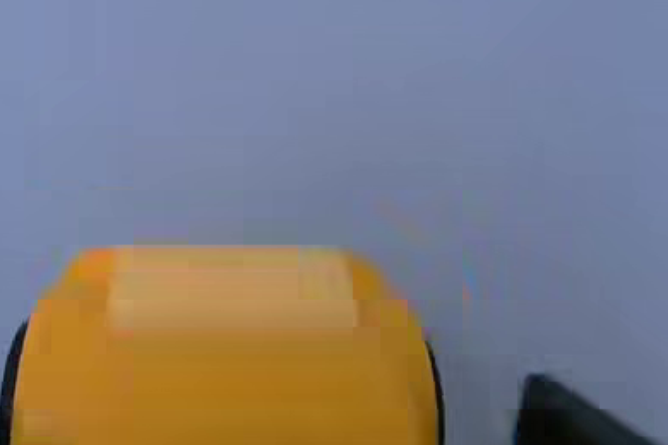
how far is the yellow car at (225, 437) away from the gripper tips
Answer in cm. 2.7
